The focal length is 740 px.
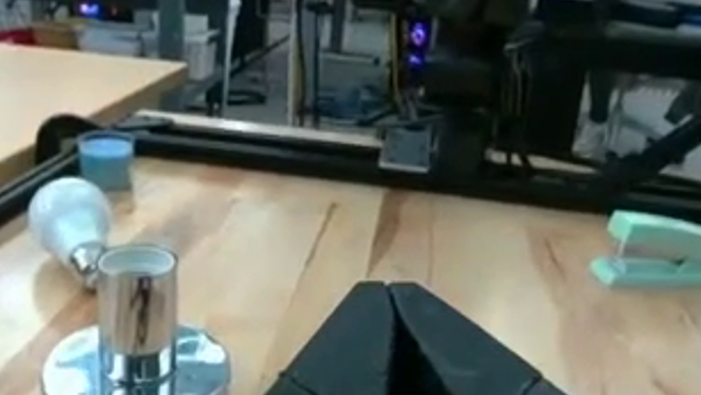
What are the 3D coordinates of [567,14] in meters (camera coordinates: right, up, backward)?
(0.162, 0.138, -0.561)

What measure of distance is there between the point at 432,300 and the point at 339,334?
0.056 feet

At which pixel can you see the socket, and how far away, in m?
(133,366), 0.359 m

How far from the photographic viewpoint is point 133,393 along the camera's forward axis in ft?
1.168

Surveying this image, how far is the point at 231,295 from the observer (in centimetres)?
50.6

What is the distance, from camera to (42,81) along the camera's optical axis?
40.05 inches

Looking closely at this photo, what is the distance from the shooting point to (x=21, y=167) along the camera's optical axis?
719 mm

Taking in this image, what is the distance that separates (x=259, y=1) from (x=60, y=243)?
3.194m

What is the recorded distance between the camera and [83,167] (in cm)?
66.0

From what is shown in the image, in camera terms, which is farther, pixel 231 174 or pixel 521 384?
pixel 231 174

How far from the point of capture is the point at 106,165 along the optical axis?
2.152 feet

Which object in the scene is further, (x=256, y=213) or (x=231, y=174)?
(x=231, y=174)

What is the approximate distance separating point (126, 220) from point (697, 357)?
1.430ft

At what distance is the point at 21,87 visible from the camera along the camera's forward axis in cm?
96.3

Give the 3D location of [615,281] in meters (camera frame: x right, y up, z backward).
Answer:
(0.205, -0.065, -0.583)

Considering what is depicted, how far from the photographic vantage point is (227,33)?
308.8cm

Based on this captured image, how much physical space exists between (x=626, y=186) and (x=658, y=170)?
0.032m

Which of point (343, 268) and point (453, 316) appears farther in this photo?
point (343, 268)
